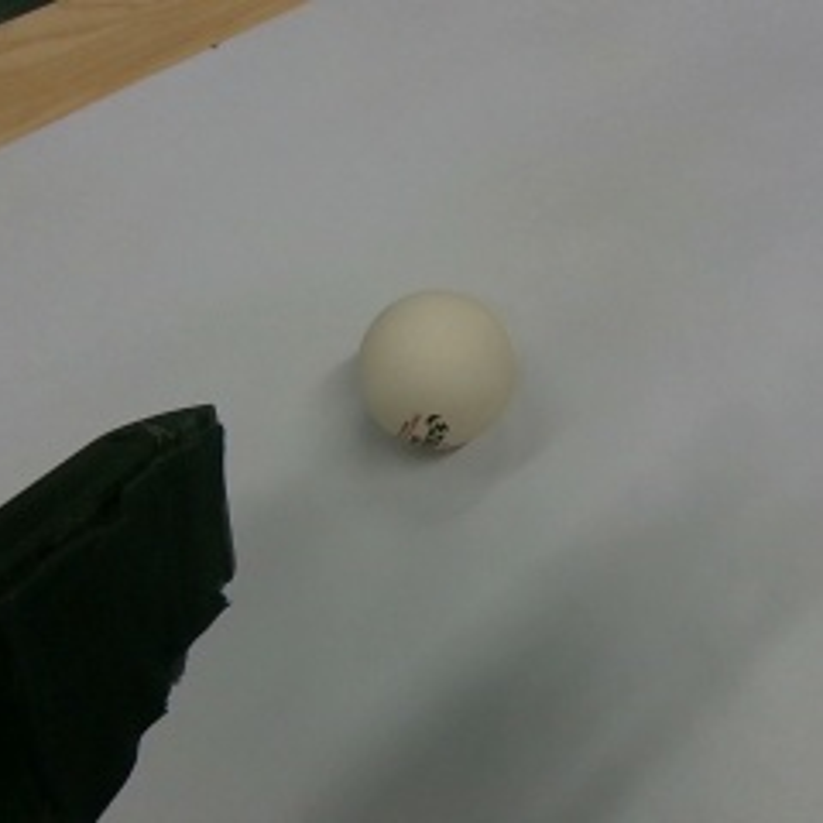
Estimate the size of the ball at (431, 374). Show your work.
Physical size ≈ 4.0 cm
Endpoints: (379, 427), (493, 313)
Size in the image = √((493 − 379)² + (427 − 313)²) = 161 px
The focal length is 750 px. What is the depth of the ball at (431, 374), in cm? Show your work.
Depth = focal length × physical size / size in the image = 750 × 4.0 / 161 = 18.6 cm
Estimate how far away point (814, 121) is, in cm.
27.0
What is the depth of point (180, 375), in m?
0.212
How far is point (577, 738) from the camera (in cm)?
17.1
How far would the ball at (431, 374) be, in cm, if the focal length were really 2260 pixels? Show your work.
Depth = focal length × physical size / size in the image = 2260 × 4.0 / 161 = 56.1 cm
